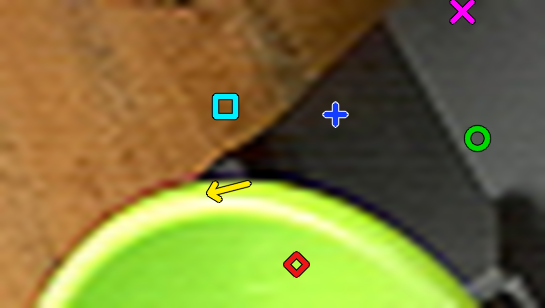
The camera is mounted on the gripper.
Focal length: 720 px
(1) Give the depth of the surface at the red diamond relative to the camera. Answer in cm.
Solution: 14.9 cm
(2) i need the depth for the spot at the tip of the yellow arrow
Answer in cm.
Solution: 14.2 cm
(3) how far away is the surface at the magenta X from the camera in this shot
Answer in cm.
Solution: 47.6 cm
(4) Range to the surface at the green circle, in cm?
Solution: 46.6 cm
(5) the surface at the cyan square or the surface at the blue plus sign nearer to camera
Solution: The surface at the blue plus sign
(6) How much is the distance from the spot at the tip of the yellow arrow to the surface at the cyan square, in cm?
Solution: 85.4 cm
